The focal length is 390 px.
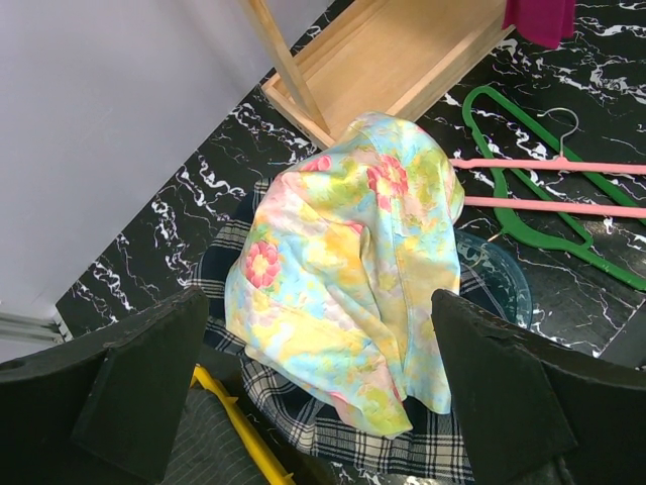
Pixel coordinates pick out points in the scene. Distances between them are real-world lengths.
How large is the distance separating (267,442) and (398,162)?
15.58 inches

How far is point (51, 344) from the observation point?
2.379 feet

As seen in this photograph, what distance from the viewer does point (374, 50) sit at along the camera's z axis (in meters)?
0.687

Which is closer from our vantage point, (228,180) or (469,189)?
(469,189)

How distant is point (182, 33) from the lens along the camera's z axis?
0.608 m

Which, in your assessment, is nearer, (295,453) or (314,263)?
(314,263)

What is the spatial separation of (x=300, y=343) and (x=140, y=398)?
27.6cm

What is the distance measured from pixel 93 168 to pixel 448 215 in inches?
22.37

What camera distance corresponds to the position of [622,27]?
0.560 m

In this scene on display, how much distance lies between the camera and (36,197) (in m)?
0.599

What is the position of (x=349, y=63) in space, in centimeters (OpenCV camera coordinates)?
(4.5, -32.5, 69.5)

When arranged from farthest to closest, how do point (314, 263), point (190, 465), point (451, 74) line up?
point (451, 74)
point (190, 465)
point (314, 263)

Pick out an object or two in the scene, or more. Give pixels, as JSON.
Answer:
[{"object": "teal round dish", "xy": [500, 273]}]

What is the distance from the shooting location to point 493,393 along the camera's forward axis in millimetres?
97

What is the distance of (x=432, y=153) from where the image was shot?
39.2cm

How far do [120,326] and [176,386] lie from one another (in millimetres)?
30

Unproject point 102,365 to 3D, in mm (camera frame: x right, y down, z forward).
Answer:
(-45, 24, 79)

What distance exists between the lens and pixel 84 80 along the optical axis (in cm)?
55.1
